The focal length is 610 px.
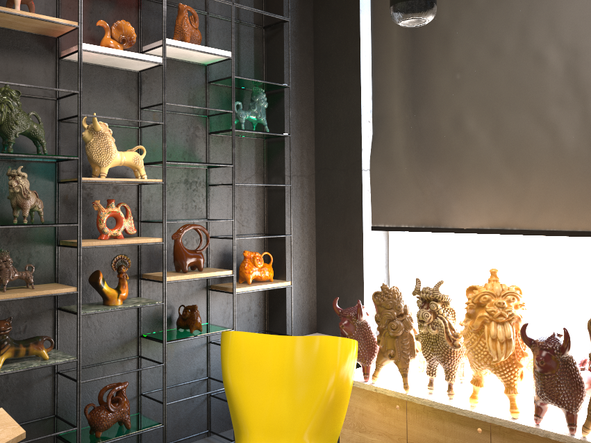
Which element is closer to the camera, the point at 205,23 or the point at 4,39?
the point at 4,39

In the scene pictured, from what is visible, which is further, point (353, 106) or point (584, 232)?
point (353, 106)

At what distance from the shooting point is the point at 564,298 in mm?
3473

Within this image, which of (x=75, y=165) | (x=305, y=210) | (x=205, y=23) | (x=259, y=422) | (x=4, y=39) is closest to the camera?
(x=259, y=422)

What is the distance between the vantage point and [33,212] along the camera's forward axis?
3.06 meters

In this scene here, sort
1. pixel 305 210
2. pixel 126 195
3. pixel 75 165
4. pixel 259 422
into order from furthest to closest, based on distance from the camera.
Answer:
pixel 305 210, pixel 126 195, pixel 75 165, pixel 259 422

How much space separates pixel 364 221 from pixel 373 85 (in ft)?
2.98

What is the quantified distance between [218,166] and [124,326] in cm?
111

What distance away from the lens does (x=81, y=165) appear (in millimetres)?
3088

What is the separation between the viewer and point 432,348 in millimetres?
3063

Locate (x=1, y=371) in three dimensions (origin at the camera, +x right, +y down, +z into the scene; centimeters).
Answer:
(-135, 69, 286)

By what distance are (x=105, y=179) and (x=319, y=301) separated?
187 cm

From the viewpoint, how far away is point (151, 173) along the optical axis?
3683 mm

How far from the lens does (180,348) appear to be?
3.85m

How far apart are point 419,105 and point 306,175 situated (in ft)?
3.26

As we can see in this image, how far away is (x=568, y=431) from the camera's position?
8.58 ft

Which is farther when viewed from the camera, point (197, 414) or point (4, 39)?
point (197, 414)

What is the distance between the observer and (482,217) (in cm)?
350

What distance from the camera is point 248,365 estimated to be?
2.85 metres

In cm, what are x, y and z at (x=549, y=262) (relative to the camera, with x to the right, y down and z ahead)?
(144, 23, 352)

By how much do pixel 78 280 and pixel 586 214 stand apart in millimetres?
2568

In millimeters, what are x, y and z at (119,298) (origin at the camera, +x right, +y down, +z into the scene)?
(-950, 415, 3332)

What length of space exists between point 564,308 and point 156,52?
9.09 ft
